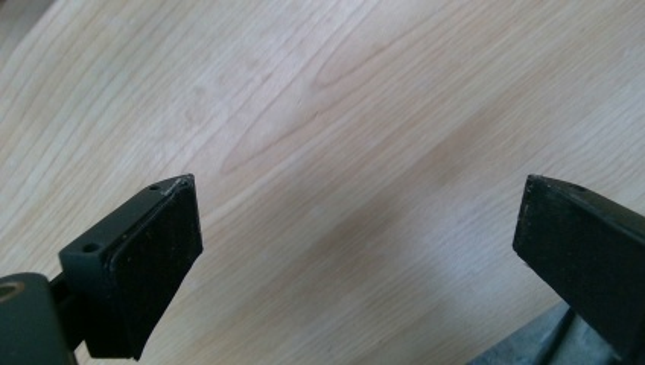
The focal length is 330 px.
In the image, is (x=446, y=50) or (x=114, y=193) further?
(x=114, y=193)

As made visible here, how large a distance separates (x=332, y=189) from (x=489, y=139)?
62mm

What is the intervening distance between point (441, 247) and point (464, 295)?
0.023 m

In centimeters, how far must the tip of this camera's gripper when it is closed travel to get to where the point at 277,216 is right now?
3.9

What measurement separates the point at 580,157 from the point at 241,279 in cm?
14.1

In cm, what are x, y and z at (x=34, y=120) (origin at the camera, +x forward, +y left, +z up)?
(13.9, 12.2, 2.6)

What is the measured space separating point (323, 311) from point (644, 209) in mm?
128

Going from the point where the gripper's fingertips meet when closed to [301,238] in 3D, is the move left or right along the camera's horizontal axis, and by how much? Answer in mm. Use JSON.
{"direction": "left", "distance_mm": 18}

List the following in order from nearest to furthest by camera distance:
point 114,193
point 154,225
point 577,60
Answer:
point 154,225, point 577,60, point 114,193

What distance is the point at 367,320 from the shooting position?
14.0 centimetres

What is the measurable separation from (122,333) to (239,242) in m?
0.077

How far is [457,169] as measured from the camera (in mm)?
125

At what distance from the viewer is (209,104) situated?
0.427 feet

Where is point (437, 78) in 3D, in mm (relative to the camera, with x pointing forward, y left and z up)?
(121, -42, 38)

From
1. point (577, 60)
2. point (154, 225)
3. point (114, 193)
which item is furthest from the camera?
point (114, 193)

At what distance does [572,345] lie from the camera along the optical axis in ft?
0.436

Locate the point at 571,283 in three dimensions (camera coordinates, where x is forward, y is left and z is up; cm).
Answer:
(7.4, -5.6, -2.3)

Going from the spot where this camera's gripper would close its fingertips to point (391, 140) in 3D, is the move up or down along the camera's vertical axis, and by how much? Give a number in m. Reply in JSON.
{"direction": "up", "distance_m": 0.018}

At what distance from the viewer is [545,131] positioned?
0.394 feet

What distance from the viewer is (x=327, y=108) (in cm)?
12.6

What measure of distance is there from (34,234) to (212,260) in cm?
8.4

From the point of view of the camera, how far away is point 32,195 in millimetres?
145

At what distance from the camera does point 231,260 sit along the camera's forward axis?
0.141m

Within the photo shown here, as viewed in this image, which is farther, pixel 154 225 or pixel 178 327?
pixel 178 327

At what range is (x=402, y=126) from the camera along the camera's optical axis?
12.5cm

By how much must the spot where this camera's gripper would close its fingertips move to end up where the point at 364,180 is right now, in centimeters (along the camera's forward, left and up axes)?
(1.8, -0.6, 0.3)
